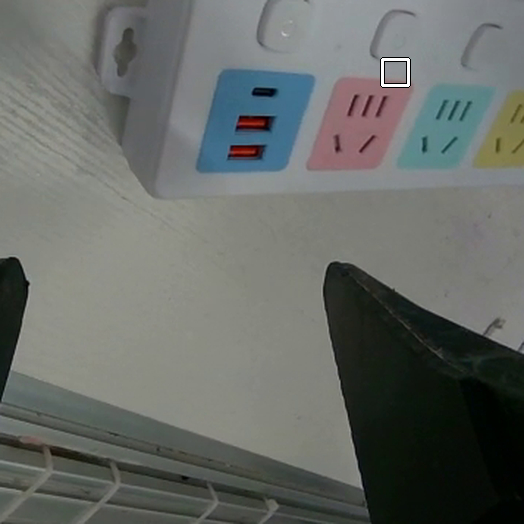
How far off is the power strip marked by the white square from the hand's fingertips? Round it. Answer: 4 inches.
